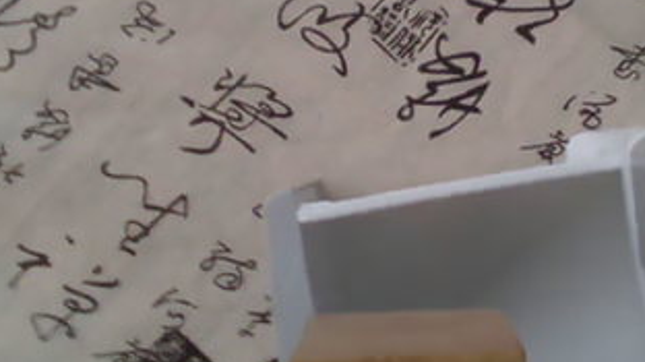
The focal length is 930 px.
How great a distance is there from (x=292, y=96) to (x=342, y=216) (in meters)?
0.055

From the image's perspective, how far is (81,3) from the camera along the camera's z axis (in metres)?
0.399

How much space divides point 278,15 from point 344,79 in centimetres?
3.8

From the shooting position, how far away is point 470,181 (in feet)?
1.272

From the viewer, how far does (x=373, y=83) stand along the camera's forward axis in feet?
1.287

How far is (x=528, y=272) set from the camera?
39.1cm

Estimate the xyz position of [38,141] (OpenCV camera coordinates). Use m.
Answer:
(-0.116, -0.016, 0.401)

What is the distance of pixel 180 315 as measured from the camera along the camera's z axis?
1.312ft

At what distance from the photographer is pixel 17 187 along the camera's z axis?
0.402 metres

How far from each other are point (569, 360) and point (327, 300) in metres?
0.105

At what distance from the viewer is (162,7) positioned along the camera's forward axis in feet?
1.303

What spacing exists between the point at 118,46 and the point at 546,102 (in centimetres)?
18.1

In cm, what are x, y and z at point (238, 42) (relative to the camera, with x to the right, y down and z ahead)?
(-3.5, -5.8, 39.5)

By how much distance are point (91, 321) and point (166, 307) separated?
31 millimetres

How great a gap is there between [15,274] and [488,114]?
20.7 cm

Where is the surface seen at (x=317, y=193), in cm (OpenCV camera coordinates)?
(-0.2, 0.5, 39.5)

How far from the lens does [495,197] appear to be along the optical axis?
391mm

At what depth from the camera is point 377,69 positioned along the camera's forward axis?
392mm
